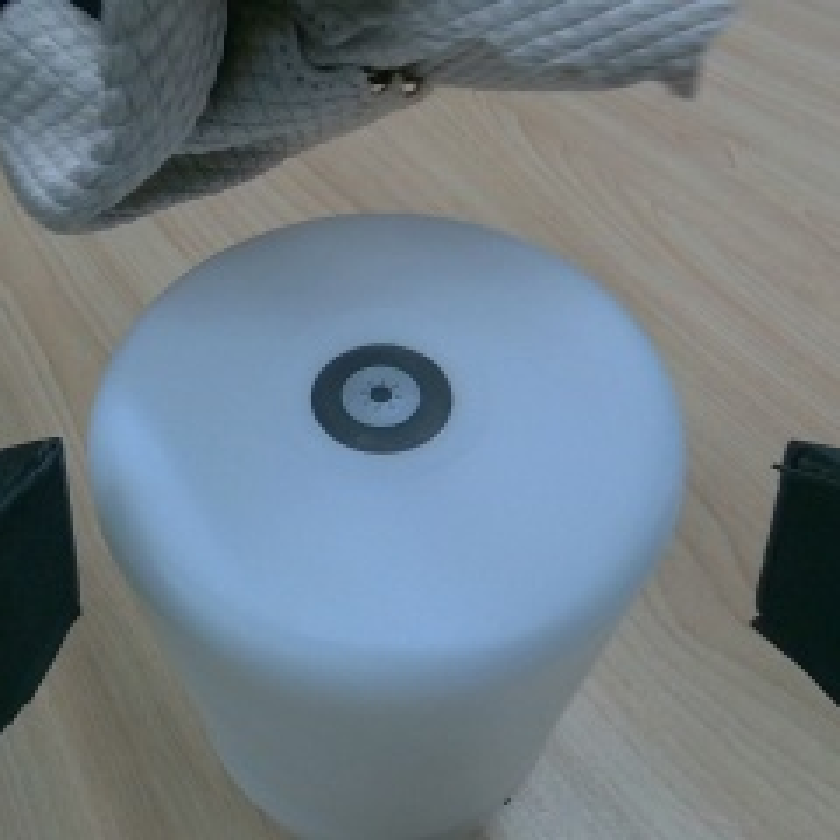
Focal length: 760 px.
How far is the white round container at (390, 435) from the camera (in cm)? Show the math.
Physical size ≈ 7.6 cm
Edge pixels: (117, 357), (596, 648)
Apparent size = √((596 - 117)² + (648 - 357)²) = 560 px
Depth = focal length × physical size / apparent size = 760 × 7.6 / 560 = 10.3 cm
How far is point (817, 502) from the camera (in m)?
0.081
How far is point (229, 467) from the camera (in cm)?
9.9
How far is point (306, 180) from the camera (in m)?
0.338
